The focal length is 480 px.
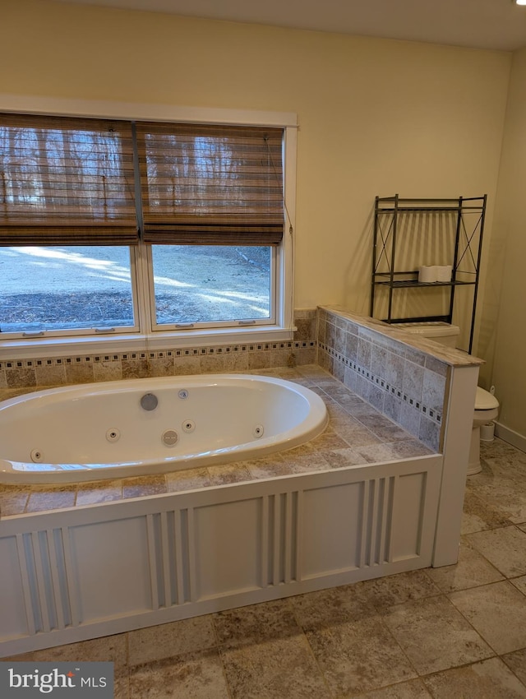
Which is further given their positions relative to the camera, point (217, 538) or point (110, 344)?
point (110, 344)

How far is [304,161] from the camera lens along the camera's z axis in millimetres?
2877

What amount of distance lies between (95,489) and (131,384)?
1.02 m

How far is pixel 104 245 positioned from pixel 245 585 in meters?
1.89

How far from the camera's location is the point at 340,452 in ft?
6.77

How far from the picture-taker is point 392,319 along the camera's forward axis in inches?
130

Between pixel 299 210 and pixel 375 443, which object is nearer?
pixel 375 443

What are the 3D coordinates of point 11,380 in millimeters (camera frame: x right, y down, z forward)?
(-1422, 174, 2715)

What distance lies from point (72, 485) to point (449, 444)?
4.99ft

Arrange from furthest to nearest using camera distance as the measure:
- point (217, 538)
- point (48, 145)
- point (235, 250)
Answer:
point (235, 250), point (48, 145), point (217, 538)

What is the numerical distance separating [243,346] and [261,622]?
1.60 metres

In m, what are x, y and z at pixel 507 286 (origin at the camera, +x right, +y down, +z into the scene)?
(1.66, -0.43, 3.26)

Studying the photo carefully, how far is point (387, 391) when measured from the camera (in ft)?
7.91

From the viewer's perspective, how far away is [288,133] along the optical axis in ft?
9.20

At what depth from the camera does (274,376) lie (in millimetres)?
2959

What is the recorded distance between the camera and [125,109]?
8.30ft

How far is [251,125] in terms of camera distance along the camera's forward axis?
2.74 meters

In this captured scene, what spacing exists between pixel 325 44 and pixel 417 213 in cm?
116

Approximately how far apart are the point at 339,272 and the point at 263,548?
72.0 inches

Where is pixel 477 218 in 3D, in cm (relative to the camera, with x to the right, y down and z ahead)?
(147, -90, 329)

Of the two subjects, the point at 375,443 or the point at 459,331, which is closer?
the point at 375,443

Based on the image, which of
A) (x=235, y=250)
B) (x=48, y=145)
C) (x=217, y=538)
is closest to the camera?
(x=217, y=538)

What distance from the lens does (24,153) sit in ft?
8.17
